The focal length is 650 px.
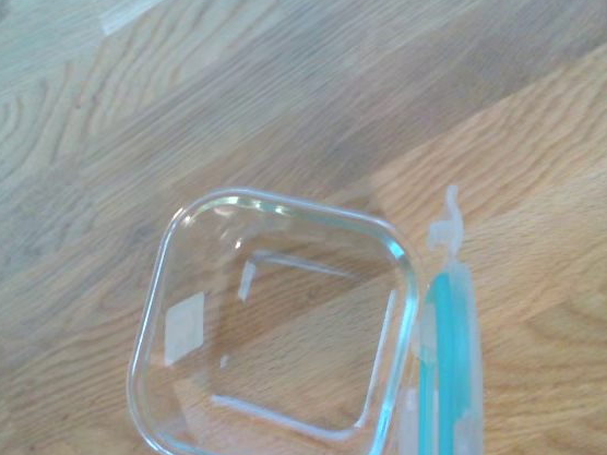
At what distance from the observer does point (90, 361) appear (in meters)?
0.376

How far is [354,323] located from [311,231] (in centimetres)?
5.4

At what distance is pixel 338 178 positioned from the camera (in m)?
0.350

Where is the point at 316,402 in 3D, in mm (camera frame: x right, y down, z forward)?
(7, 91, 339)

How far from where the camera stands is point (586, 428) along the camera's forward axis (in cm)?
30.6

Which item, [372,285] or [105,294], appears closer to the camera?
[372,285]

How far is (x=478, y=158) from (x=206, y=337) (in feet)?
0.567

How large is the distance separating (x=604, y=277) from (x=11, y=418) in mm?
334

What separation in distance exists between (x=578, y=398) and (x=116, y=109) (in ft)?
0.966

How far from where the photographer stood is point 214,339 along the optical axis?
14.09 inches

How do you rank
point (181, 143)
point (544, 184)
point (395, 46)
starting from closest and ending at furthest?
point (544, 184) → point (395, 46) → point (181, 143)

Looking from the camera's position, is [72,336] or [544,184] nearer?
[544,184]

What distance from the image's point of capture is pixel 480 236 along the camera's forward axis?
1.076ft

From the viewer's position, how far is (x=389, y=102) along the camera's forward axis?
34.8 centimetres

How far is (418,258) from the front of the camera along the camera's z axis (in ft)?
1.098

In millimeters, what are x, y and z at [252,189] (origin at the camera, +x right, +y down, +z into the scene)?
(-28, -21, 363)

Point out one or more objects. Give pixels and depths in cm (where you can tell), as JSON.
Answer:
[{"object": "lid", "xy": [442, 381]}, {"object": "food container", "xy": [269, 352], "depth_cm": 34.9}]

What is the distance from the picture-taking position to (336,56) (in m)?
0.358
